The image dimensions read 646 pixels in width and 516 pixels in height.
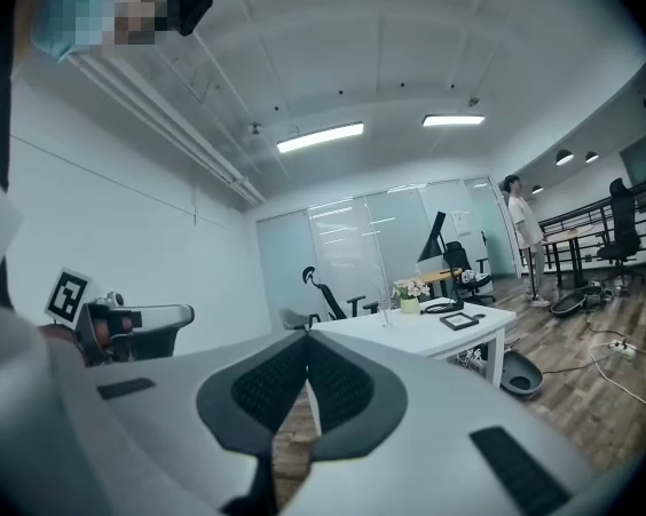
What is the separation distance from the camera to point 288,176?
9.752 feet

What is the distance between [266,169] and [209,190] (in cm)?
145.7

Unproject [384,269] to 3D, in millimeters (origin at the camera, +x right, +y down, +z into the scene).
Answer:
(1053, 202, 2887)

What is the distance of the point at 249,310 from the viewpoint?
8.817 ft

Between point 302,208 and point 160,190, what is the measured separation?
228.3 cm

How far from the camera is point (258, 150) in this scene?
277.5 cm

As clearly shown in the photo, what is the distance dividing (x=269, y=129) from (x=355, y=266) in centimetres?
271.0

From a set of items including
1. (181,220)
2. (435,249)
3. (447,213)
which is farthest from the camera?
(447,213)

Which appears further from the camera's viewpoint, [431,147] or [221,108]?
[431,147]

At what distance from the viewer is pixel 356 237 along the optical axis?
9.811ft

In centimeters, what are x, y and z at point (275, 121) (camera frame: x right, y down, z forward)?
(-73.8, -217.0, 221.4)

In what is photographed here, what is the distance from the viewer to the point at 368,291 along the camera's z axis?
9.478ft

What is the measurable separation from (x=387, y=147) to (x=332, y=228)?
6.835 ft

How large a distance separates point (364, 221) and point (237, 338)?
2.81m

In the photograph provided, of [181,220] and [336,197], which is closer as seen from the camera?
[181,220]

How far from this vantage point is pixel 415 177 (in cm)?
293.3

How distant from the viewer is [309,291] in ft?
9.87

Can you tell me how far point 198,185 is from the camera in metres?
2.03

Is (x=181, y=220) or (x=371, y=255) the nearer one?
(x=181, y=220)

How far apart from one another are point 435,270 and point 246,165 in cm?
407.9

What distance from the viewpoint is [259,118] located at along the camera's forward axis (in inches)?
86.00

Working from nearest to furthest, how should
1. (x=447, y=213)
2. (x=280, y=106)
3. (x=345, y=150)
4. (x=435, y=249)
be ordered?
1. (x=435, y=249)
2. (x=280, y=106)
3. (x=447, y=213)
4. (x=345, y=150)

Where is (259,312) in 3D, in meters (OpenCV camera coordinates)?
(-1.139, 1.007, 2.934)
